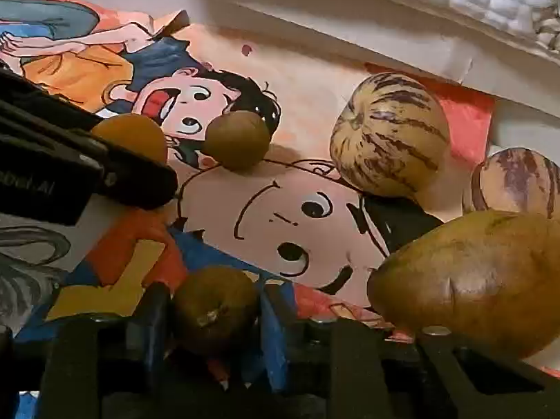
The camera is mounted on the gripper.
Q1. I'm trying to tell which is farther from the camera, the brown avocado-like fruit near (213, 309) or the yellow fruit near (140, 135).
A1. The yellow fruit is the more distant one.

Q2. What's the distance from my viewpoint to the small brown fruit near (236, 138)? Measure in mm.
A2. About 223 mm.

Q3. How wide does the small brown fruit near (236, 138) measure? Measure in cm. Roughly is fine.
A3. Roughly 3 cm.

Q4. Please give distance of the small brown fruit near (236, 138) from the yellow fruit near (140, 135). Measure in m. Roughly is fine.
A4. I get 0.04 m.

